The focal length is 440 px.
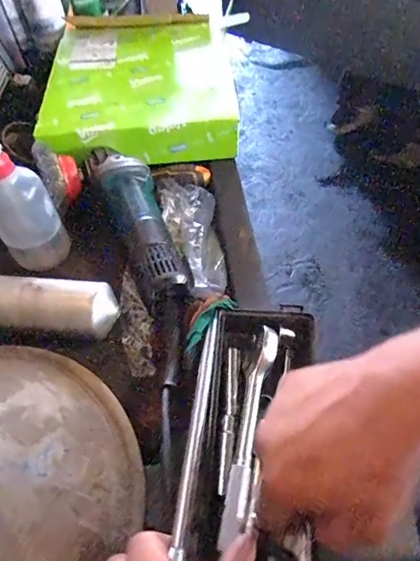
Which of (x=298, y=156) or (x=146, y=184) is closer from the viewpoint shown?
(x=146, y=184)

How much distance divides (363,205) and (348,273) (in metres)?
0.365

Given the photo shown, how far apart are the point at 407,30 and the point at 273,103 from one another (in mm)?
1106

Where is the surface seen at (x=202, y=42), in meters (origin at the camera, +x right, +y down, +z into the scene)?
(-0.013, -0.390, 0.720)

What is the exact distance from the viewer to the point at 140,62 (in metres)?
0.687

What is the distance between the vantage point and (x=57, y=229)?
1.661 feet

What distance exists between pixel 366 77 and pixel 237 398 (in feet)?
5.237

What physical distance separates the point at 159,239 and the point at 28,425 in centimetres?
22.7

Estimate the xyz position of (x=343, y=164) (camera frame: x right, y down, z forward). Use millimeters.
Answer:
(580, -502, 1901)

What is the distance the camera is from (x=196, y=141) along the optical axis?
23.56 inches

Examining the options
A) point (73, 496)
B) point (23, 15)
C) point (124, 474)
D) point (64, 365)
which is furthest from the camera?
point (23, 15)

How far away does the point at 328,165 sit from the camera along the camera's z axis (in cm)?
190.5

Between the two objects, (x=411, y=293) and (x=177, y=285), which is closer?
(x=177, y=285)

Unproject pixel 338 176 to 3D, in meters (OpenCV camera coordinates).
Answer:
(0.551, -0.445, 1.880)

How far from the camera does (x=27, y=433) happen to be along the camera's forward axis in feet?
1.062

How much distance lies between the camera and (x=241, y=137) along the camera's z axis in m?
2.102

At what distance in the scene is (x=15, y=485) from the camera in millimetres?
288

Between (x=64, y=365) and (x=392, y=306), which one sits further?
(x=392, y=306)

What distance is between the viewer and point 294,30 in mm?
1562

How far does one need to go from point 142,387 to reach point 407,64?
1484 mm

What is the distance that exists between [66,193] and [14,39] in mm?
445

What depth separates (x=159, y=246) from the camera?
1.540 ft

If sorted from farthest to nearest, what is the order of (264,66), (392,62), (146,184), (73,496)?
(264,66)
(392,62)
(146,184)
(73,496)
